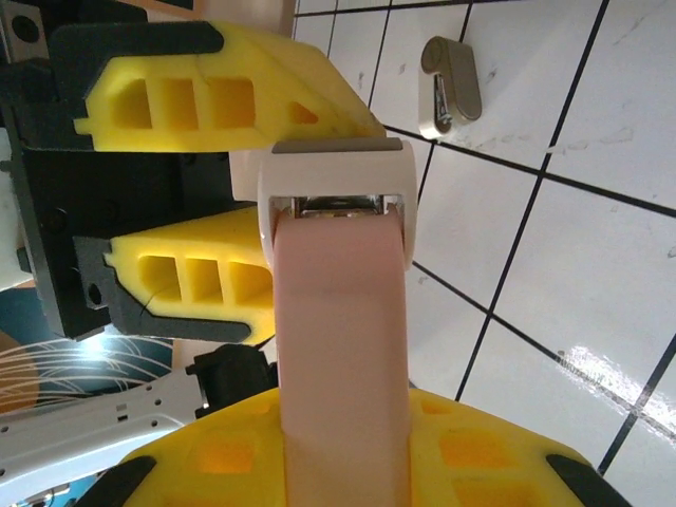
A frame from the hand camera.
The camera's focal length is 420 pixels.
The spot at pixel <82, 432> lies at roughly 35 cm from the camera.
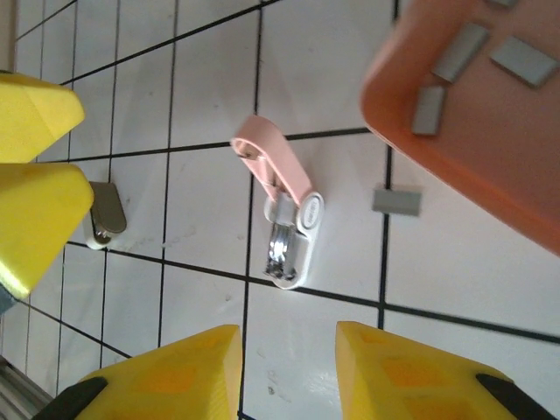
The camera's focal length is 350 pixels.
The spot at pixel <196, 386> lies at roughly 6 cm from the camera.
